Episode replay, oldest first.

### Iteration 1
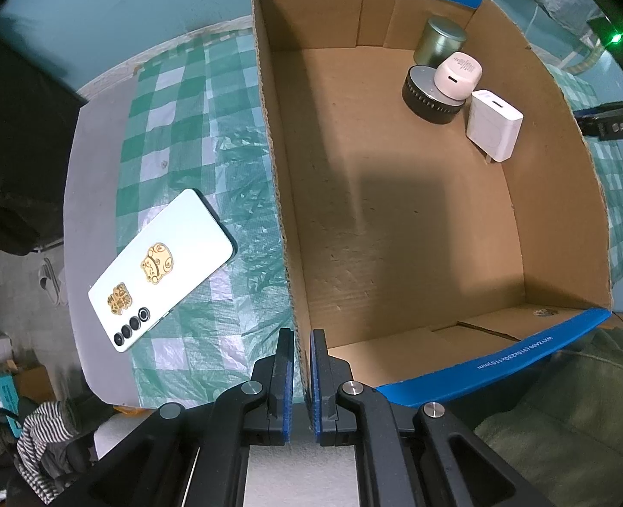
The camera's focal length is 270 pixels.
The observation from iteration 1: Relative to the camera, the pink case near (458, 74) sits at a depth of 162 millimeters.

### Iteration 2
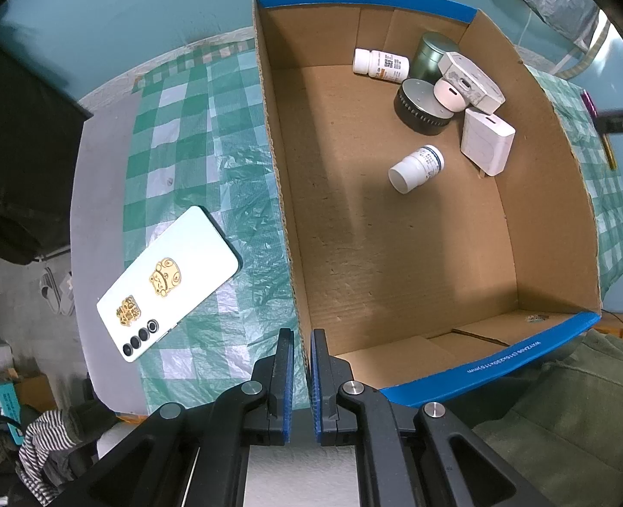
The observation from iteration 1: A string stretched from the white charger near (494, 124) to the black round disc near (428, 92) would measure 64 millimeters.
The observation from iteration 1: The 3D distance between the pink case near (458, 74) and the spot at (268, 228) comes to 215 millimeters.
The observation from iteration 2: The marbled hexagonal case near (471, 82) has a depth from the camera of 159 millimeters.
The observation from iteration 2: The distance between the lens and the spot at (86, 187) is 228 millimeters.
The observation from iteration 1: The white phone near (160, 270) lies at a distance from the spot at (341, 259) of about 153 millimeters.
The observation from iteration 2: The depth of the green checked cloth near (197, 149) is 232 millimeters.
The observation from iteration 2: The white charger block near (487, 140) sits 185 millimeters from the camera.
